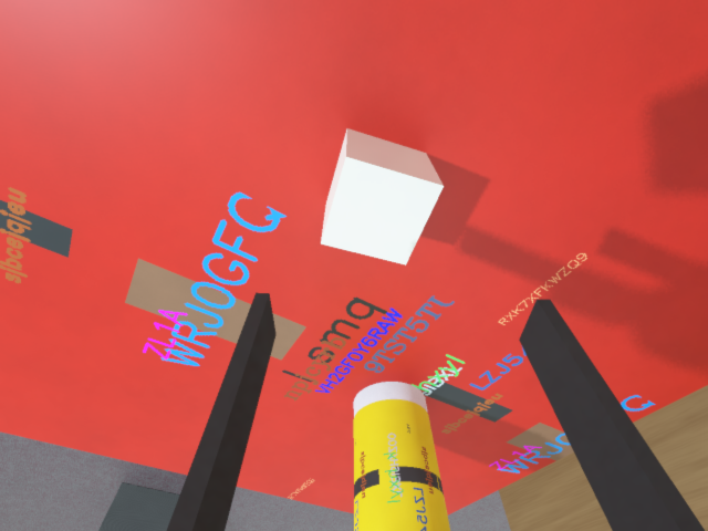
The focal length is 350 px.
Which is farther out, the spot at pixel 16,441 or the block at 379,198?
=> the spot at pixel 16,441
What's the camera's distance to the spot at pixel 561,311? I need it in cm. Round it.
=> 22 cm
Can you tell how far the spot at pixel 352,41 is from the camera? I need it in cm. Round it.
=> 14 cm
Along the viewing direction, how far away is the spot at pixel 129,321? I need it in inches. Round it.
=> 9 in
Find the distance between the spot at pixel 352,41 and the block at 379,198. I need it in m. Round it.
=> 0.06 m
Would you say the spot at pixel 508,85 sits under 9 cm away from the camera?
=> no
